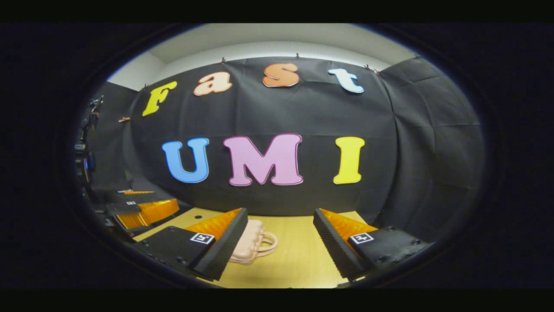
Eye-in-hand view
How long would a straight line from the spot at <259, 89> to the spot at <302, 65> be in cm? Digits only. 31.2
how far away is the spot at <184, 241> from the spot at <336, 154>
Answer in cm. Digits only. 68.0
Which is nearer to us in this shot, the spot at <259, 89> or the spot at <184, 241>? spot at <184, 241>
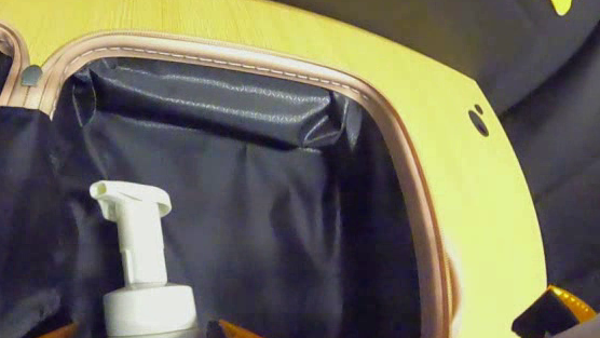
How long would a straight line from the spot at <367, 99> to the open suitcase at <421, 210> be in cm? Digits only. 9.7
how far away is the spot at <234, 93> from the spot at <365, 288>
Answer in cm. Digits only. 17.2
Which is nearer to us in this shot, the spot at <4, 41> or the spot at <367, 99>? spot at <4, 41>
